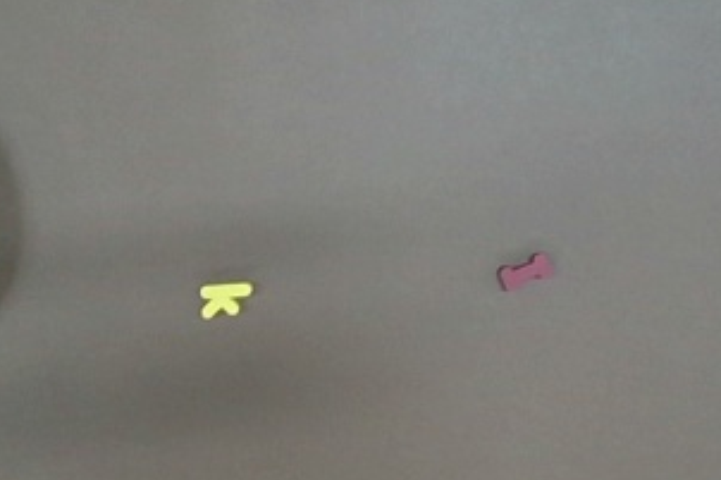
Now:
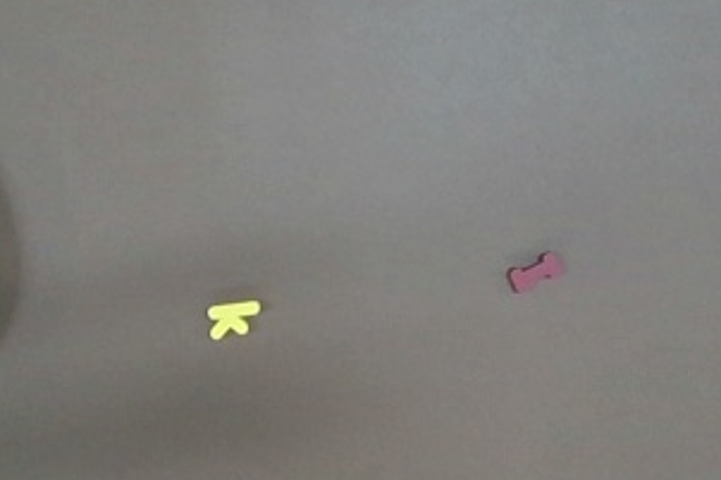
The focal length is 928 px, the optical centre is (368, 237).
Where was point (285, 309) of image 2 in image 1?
[277, 292]
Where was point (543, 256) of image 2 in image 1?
[534, 256]
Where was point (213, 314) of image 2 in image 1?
[206, 293]
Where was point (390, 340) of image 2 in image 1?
[378, 329]
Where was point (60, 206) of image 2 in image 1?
[63, 178]
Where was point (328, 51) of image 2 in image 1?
[333, 40]
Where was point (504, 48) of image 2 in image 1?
[509, 48]
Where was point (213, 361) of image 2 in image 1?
[204, 340]
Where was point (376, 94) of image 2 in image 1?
[378, 86]
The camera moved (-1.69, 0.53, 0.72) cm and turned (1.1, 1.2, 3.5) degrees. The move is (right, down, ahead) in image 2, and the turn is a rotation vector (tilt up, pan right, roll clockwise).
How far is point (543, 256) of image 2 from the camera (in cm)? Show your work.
Match in image 1: (534, 256)
Lens distortion: small
With the camera's turn undone = (534, 256) rotated by (-1.1, -1.2, -3.5) degrees = (515, 264)
Shift in x = 515 − 543 = -28 px
Pixels from centre = 515 − 368 = 147 px
Depth = (focal length × move right − pixels from centre × move ahead) / shift = (928 × (-1.69) − 147 × 0.72) / (-28) = (-1568.32 − 105.84) / (-28) = -1674.16 / (-28) = 59.8 cm
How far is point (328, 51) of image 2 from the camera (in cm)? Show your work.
Match in image 1: (333, 40)
Lens distortion: small
With the camera's turn undone = (333, 40) rotated by (-1.1, -1.2, -3.5) degrees = (302, 61)
Shift in x = 302 − 328 = -26 px
Pixels from centre = 302 − 368 = -66 px
Depth = (focal length × move right − pixels from centre × move ahead) / shift = (928 × (-1.69) − (-66) × 0.72) / (-26) = (-1568.32 − (-47.52)) / (-26) = -1520.8 / (-26) = 58.5 cm
